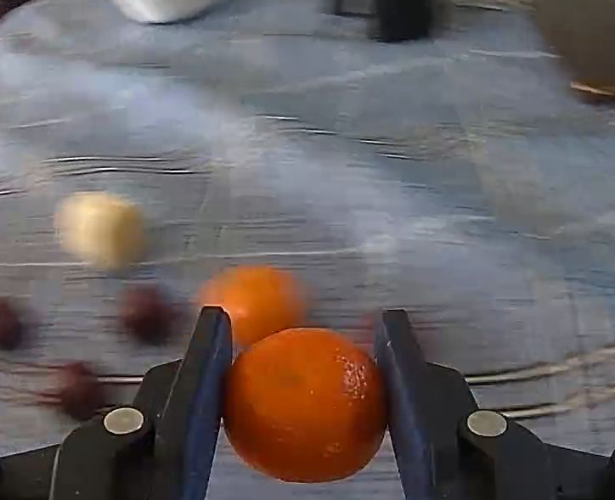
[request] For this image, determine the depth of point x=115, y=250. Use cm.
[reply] ~25.3 centimetres.
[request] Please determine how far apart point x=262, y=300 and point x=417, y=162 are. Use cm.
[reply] ~11.9 centimetres.
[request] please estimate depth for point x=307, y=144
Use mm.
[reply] ~275 millimetres.
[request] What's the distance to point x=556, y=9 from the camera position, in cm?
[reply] ~32.6 centimetres.
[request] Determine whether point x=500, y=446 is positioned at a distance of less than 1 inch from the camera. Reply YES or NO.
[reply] NO.
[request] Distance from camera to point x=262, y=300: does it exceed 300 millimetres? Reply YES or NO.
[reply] NO.
